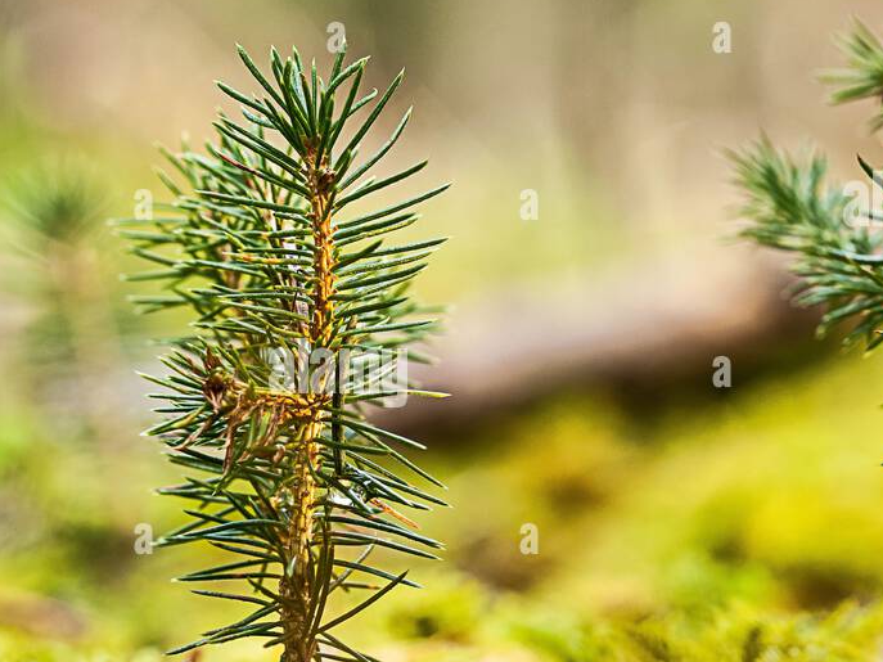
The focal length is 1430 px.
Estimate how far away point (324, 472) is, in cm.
19.2
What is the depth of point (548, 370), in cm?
54.8
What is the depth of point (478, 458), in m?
0.54
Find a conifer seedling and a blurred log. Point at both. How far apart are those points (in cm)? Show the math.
Conifer seedling: at (292, 370), depth: about 19.0 cm
Blurred log: at (599, 336), depth: about 55.1 cm
Offset in the image plane: about 11.1 cm
Depth offset = 55.1 - 19.0 = 36.1 cm
Distance = sqrt(offset in the image plane^2 + depth offset^2) = sqrt(11.1^2 + 36.1^2) = 37.8 cm
